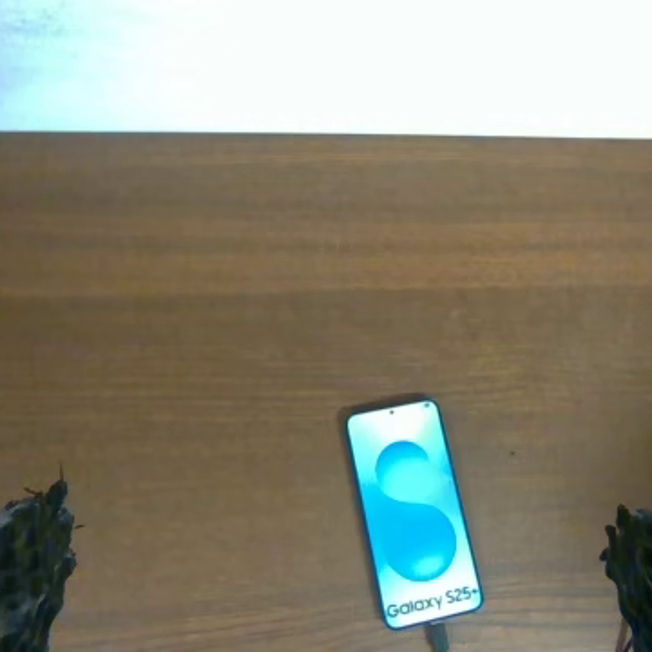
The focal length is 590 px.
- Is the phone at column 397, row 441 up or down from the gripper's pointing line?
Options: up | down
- down
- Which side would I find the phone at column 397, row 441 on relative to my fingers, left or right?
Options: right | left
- right
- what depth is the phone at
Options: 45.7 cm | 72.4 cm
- 45.7 cm
